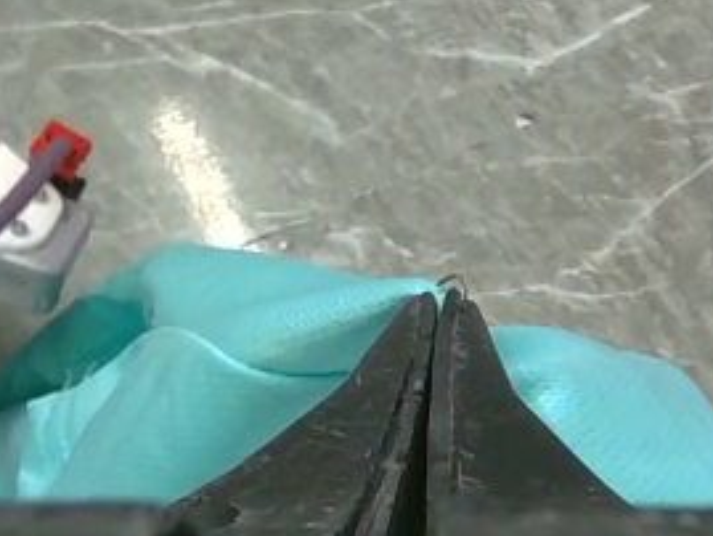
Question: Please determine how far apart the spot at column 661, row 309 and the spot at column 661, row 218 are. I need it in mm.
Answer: Roughly 56 millimeters.

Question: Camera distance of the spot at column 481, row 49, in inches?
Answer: Roughly 24.5 inches from the viewpoint.

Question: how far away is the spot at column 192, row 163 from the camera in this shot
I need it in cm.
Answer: Roughly 58.3 centimeters from the viewpoint.

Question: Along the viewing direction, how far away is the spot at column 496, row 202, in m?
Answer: 0.587 meters from the camera.

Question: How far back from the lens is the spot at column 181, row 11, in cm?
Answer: That's 61.8 centimeters.

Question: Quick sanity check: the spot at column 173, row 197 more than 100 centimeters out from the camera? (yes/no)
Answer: no

